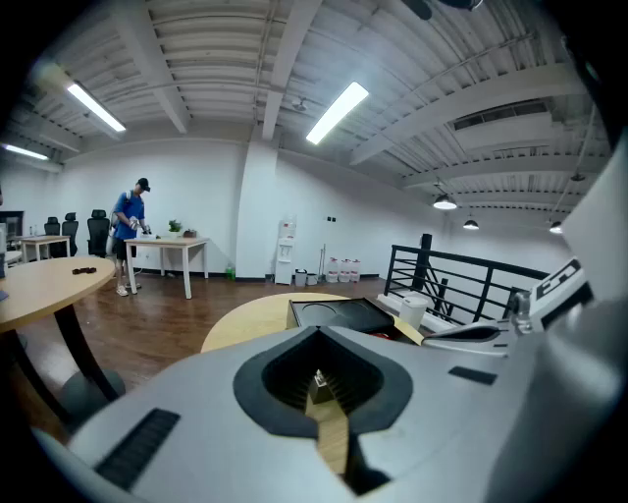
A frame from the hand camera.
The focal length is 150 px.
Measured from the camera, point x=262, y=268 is 2.6 m away.
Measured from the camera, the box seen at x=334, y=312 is 0.4 m away.
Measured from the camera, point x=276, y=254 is 2.8 m away.
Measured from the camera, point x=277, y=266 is 2.6 m away.
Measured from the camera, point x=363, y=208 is 3.3 m away.
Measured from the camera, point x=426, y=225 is 4.3 m away.
